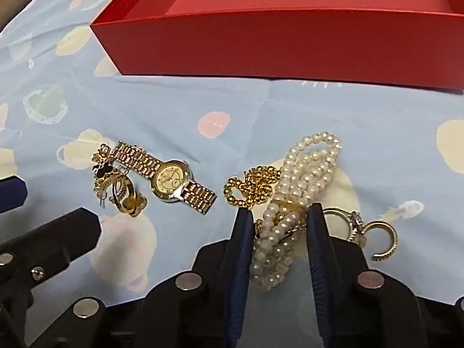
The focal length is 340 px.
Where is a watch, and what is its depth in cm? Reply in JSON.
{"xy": [171, 178], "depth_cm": 17.1}
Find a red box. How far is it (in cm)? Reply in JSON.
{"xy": [399, 15], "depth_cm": 14.4}
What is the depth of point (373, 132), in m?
0.169
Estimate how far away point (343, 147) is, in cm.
16.7
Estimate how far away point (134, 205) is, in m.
0.166
